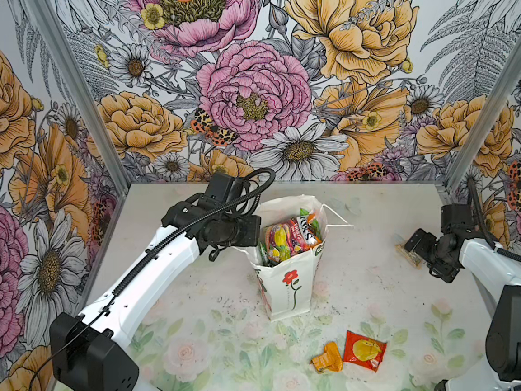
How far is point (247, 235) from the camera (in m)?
0.704
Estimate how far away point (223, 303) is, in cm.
94.0
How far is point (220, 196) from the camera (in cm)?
59.8
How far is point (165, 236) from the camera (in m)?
0.523
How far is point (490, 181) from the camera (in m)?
1.066
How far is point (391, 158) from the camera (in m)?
1.198
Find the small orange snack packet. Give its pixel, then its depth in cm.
(331, 360), 83.9 cm
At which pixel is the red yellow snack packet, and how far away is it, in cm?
(360, 351), 84.1 cm
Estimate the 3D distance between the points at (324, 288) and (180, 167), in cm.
64.8
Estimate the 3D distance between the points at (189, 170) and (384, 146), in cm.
68.0
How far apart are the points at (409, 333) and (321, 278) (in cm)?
27.4
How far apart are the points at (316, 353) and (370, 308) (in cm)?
20.0
